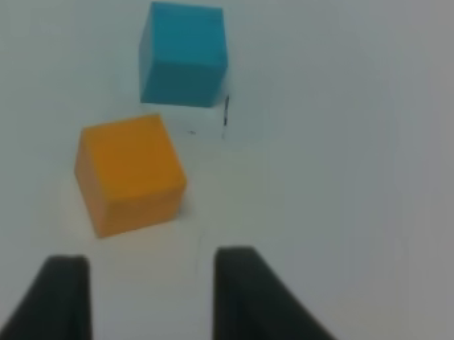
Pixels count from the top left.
1. What is the lateral distance, with direction, from the gripper tips to the blue cube at pixel (181,52)?
1: 3 centimetres to the right
2: 3 centimetres to the left
1
2. Does the TCP fall short of the blue cube at pixel (181,52) after 12 centimetres along its heading?
1: No
2: Yes
2
3. How much does the wrist need to advance for the fingertips to be even with the orange cube at pixel (131,175)?
1: 11 centimetres
2: 8 centimetres
3: 23 centimetres
4: 16 centimetres
3
